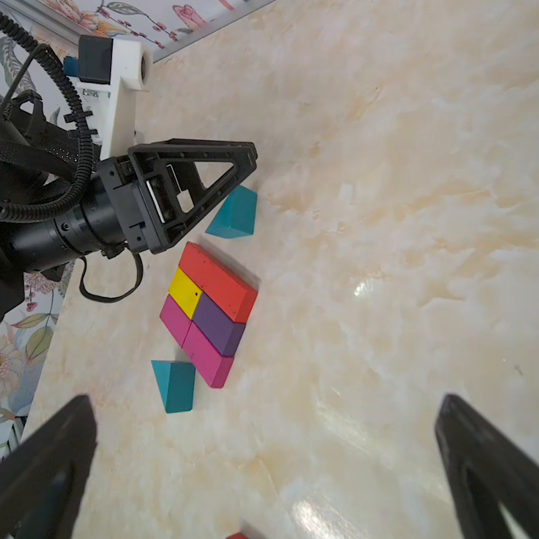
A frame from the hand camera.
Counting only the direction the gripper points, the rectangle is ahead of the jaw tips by 0.21 meters.
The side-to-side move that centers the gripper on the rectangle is 0.06 meters to the left.
